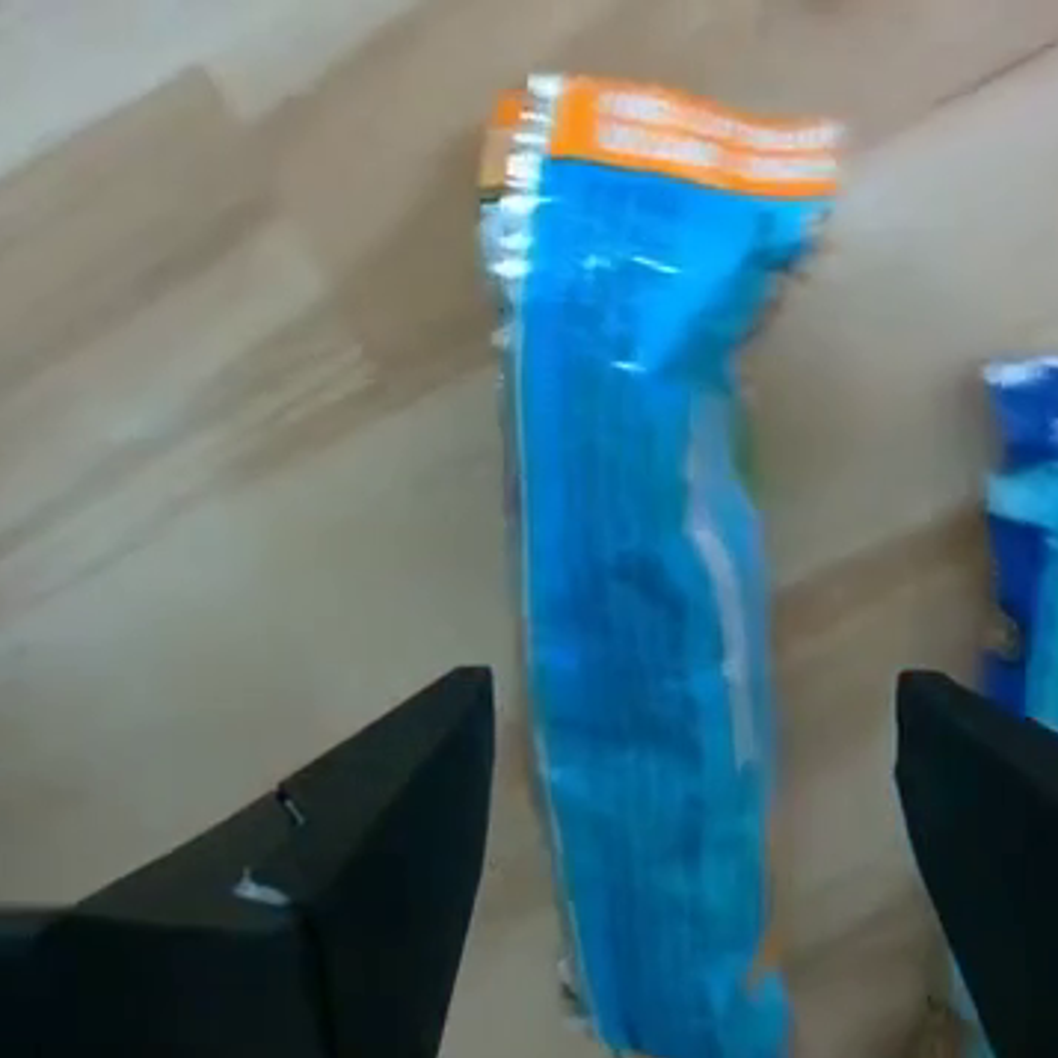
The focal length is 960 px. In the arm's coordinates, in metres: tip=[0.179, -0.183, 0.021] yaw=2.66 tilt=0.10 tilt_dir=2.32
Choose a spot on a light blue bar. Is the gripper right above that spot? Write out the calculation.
Light blue bar: at (644, 564)
Where the gripper would land: (695, 710)
Error right in the picture ≈ -0.007 m
Error up in the picture ≈ 0.019 m
Picture right, in the arm's axes = (cos(yaw), sin(yaw)) = (cos(2.66), sin(2.66)) = (-0.886, 0.463)
Picture up, in the arm's axes = (-sin(yaw), cos(yaw)) = (-0.463, -0.886)
Move = error right * picture right + error up * picture up = -0.007 * (-0.886, 0.463) + 0.019 * (-0.463, -0.886) = (-0.003, -0.020) m
Goal = tip + move = (0.179, -0.183) + (-0.003, -0.020) = (0.176, -0.203) m
Distance to move = sqrt((-0.003)^2 + (-0.020)^2) = 0.02022 m
Lined up (within 0.02 m)? 0.02022 >= 0.02, so no
